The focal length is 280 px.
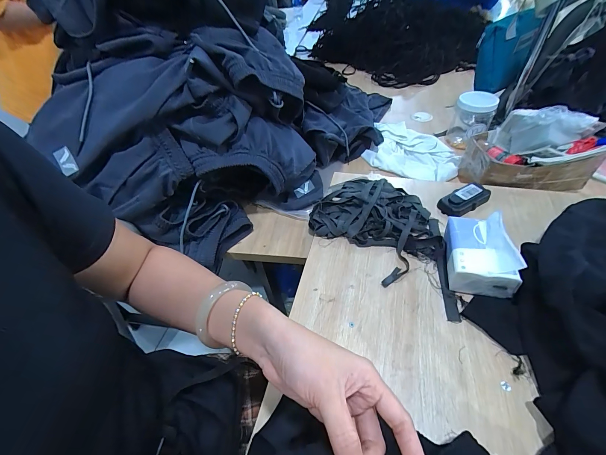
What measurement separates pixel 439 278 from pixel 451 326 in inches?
3.19

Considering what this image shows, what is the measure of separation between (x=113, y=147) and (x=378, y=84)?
98.8 centimetres

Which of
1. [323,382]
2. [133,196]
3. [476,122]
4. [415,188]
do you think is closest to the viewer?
[323,382]

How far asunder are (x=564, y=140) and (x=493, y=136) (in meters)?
0.13

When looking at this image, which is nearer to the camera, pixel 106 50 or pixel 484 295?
pixel 484 295

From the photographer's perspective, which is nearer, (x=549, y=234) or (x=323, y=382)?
(x=323, y=382)

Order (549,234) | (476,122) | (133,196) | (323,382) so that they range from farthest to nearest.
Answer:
1. (476,122)
2. (133,196)
3. (549,234)
4. (323,382)

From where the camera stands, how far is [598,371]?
29.4 centimetres

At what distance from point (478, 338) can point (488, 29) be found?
0.75m

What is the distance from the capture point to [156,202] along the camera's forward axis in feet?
1.72

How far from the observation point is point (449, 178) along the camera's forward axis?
0.68 m

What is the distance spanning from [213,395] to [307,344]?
199 millimetres

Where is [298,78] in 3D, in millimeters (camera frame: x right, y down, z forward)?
(-10, -307, 573)

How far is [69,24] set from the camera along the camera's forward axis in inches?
19.59

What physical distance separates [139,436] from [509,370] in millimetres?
434

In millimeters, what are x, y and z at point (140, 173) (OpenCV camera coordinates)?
(-294, -98, 504)

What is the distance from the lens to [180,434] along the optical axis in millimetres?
295

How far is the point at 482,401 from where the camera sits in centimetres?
34.8

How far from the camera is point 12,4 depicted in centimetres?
91.6

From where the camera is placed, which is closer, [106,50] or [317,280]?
[317,280]

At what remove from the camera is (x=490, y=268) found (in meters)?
0.40

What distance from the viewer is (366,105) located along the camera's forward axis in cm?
92.7

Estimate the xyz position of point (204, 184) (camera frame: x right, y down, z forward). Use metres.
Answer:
(-0.200, -0.087, 0.563)
